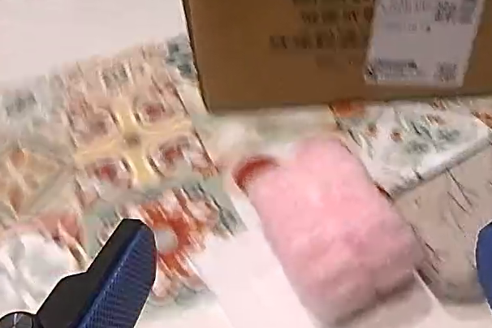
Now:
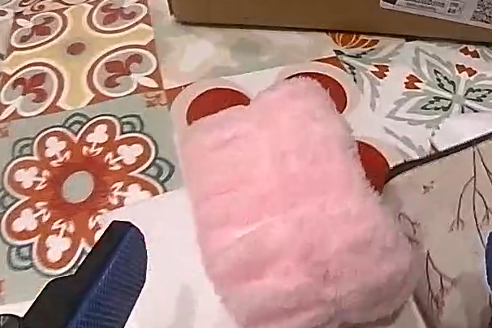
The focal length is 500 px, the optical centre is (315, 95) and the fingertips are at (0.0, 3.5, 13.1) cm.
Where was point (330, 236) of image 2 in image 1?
[363, 239]
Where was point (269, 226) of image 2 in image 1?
[322, 233]
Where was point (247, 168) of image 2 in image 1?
[303, 203]
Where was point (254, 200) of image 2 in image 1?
[310, 224]
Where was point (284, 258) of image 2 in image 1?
[334, 259]
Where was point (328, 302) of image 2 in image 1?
[366, 281]
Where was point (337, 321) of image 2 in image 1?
[373, 293]
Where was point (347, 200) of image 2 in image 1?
[372, 213]
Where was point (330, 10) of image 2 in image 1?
[328, 89]
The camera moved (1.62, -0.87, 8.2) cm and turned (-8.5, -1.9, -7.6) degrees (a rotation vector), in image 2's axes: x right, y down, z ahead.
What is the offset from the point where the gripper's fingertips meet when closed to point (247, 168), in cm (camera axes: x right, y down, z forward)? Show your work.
Match in image 1: (303, 203)
Lens distortion: small
Without the rotation = (303, 203) rotated by (8.5, 1.9, 7.6) degrees = (311, 126)
Parallax in x = 311 - 247 = 64 px
Pixels from centre = 311 - 315 = -4 px
Depth = (focal length · move right - pixels from centre · move ahead) / parallax = (500 · 1.62 - (-4) · 8.2) / 64 = (810 - (-32.8)) / 64 = 842.8 / 64 = 13.2 cm
Right of the camera = (x - centre x) · depth / focal length = (247 - 315) · 13.2 / 500 = -1.8 cm
Down from the camera = (y - centre y) · depth / focal length = (168 - 95) · 13.2 / 500 = 1.9 cm
From the fingertips = (right, down, depth) - fingertips = (-1.8, 1.9, 13.2) - (0.0, 3.5, 13.1) = (-1.8, -1.6, 0.1) cm
Is that point where the fingertips would close? maybe
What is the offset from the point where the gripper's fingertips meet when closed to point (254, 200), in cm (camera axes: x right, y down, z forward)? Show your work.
Match in image 1: (310, 224)
Lens distortion: small
Without the rotation = (310, 224) rotated by (8.5, 1.9, 7.6) degrees = (315, 147)
Parallax in x = 315 - 254 = 61 px
Pixels from centre = 315 - 315 = 0 px
Depth = (focal length · move right - pixels from centre · move ahead) / parallax = (500 · 1.62 - 0 · 8.2) / 61 = (810 - 0) / 61 = 810 / 61 = 13.3 cm
Right of the camera = (x - centre x) · depth / focal length = (254 - 315) · 13.3 / 500 = -1.6 cm
Down from the camera = (y - centre y) · depth / focal length = (200 - 95) · 13.3 / 500 = 2.8 cm
From the fingertips = (right, down, depth) - fingertips = (-1.6, 2.8, 13.3) - (0.0, 3.5, 13.1) = (-1.6, -0.7, 0.2) cm
Is that point where the fingertips would close? yes
